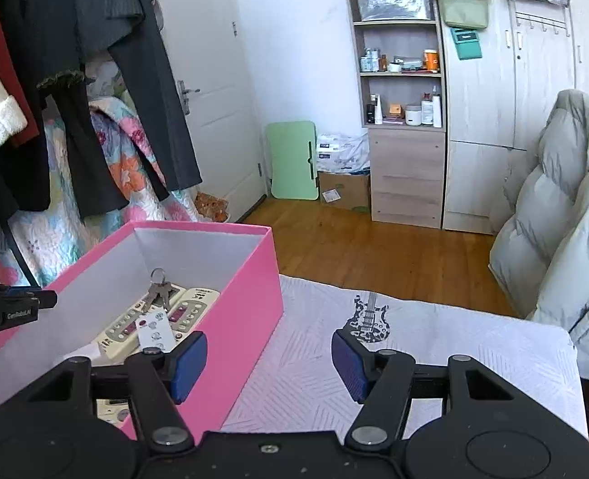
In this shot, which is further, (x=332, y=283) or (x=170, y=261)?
(x=332, y=283)

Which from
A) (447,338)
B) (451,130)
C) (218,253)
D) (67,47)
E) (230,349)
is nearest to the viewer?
(230,349)

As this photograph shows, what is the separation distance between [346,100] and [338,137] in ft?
0.844

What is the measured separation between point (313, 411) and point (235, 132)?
212.2cm

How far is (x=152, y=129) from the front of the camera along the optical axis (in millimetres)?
957

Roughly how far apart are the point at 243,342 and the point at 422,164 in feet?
5.813

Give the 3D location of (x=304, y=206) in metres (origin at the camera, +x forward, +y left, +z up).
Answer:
(2.411, -0.072, 0.234)

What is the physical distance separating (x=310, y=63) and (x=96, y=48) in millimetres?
1575

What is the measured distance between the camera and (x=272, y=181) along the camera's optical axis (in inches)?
101.48

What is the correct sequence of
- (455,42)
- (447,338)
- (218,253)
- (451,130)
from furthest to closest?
1. (451,130)
2. (455,42)
3. (218,253)
4. (447,338)

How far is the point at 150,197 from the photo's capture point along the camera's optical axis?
1106 mm

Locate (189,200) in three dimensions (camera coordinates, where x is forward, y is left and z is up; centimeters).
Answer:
(124.7, 39.7, 15.2)

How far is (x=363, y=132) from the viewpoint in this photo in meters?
2.086

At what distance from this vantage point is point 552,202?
2.164ft

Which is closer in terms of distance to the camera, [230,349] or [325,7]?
[230,349]

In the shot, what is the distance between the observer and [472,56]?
1.357 m

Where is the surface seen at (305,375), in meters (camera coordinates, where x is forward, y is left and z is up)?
(0.304, -0.012, -0.128)

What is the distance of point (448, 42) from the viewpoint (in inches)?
54.50

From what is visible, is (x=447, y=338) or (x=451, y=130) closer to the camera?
(x=447, y=338)

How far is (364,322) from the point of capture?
358mm

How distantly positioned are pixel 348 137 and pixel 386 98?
38.1cm

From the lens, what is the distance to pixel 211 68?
1.849 m

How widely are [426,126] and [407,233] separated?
632 millimetres
